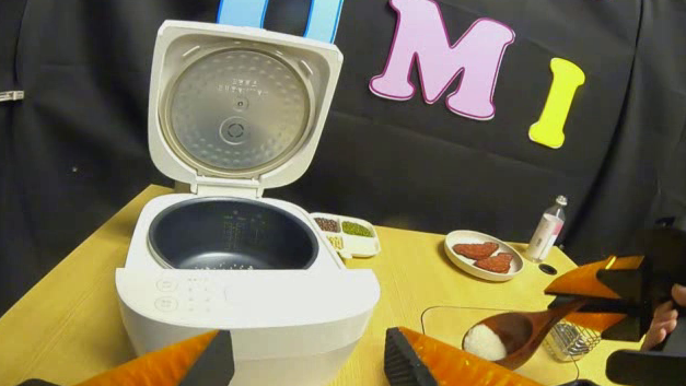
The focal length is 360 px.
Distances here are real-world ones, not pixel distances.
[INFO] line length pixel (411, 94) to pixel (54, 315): 87.9 cm
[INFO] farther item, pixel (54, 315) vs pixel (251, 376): pixel (54, 315)
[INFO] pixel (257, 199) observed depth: 48.7 cm
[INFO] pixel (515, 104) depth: 86.6 cm
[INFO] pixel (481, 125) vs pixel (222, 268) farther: pixel (481, 125)
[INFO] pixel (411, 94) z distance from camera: 82.1 cm
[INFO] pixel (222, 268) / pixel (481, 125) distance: 75.4 cm
